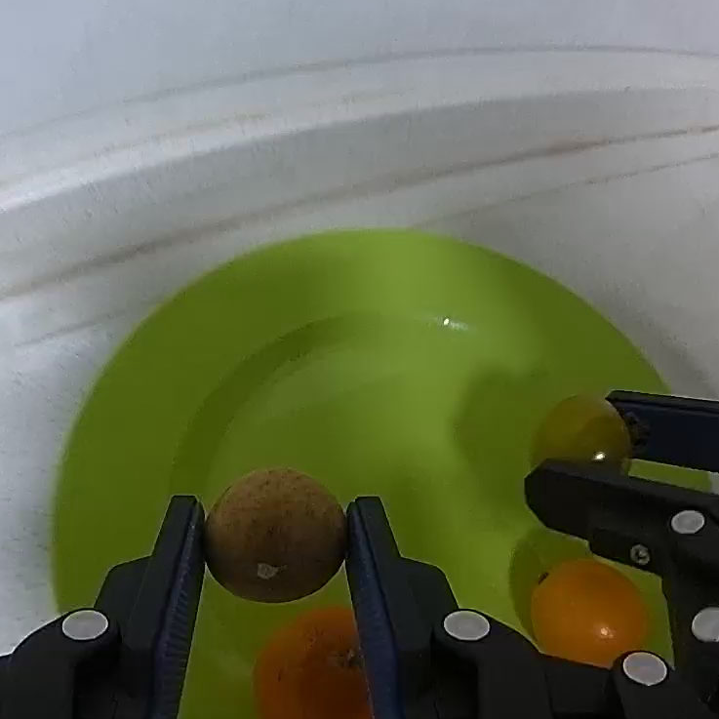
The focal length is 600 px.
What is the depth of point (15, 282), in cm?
22.8
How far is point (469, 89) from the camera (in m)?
0.255
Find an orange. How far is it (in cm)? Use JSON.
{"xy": [310, 682], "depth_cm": 12.2}
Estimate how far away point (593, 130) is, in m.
0.307
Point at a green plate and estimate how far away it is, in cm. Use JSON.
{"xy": [397, 365], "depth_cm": 21.3}
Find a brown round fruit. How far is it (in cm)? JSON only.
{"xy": [272, 533], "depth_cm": 10.6}
